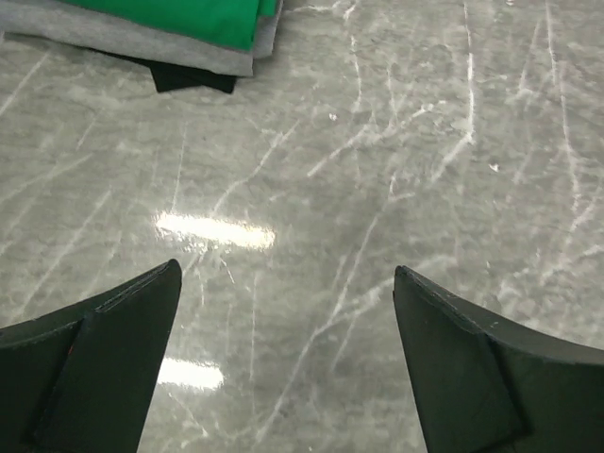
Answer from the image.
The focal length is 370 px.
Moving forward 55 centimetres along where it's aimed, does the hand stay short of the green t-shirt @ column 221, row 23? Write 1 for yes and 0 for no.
0
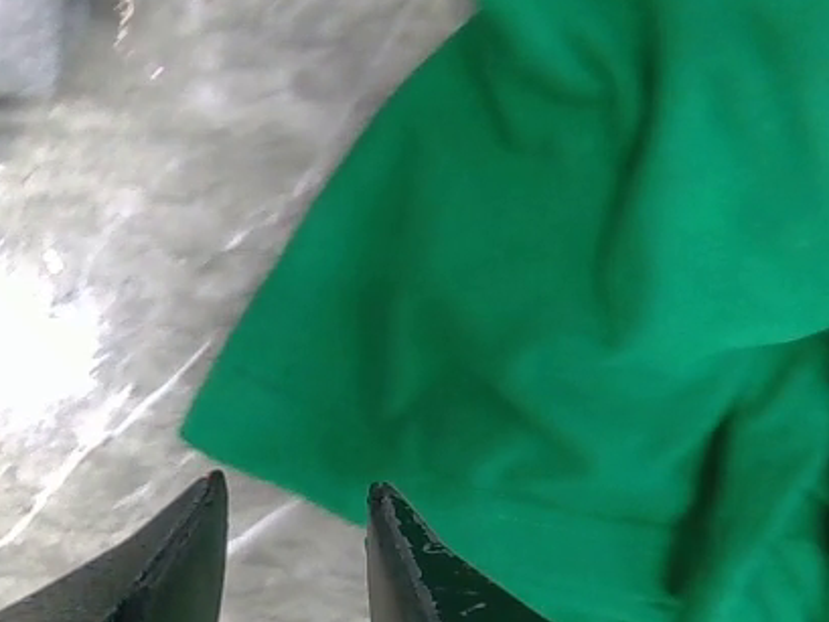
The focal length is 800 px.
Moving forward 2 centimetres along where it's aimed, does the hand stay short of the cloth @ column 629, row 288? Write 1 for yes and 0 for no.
1
